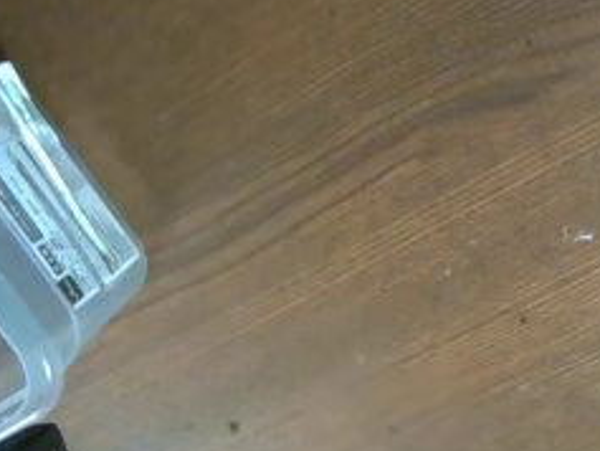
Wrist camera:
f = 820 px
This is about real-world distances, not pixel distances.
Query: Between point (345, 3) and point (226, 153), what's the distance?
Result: About 3.1 inches
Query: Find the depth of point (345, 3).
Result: About 12.3 inches
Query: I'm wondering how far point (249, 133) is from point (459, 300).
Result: About 4.3 inches
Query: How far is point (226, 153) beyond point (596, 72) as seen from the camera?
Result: About 2.0 inches
